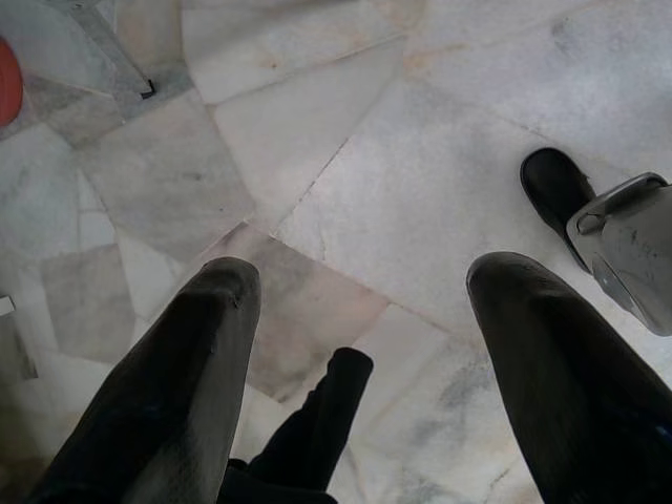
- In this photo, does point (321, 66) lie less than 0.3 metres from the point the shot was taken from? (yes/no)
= no
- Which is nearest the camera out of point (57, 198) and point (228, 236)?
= point (228, 236)
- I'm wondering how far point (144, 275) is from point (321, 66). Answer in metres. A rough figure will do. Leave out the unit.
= 0.57
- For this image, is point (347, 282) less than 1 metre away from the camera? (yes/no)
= yes
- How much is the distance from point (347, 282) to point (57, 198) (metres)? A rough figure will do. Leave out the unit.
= 0.68
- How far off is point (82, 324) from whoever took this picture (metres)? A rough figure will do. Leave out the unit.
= 0.92
